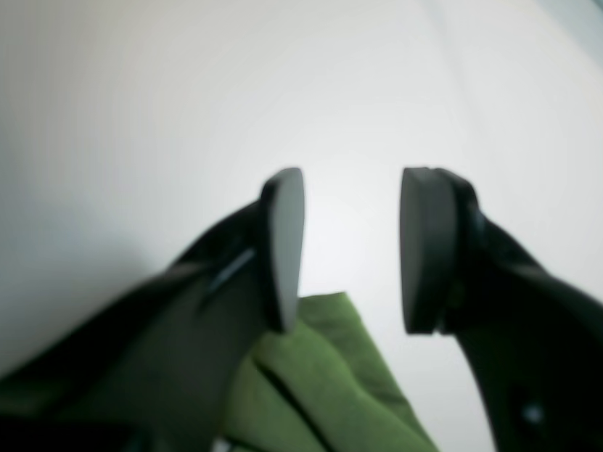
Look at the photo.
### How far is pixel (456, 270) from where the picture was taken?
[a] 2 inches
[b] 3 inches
[b] 3 inches

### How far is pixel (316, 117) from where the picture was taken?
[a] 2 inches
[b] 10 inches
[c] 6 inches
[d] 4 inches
[b] 10 inches

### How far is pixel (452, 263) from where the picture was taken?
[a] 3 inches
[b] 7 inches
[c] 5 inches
[a] 3 inches

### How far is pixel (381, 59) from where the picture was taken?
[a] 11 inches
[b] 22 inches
[a] 11 inches

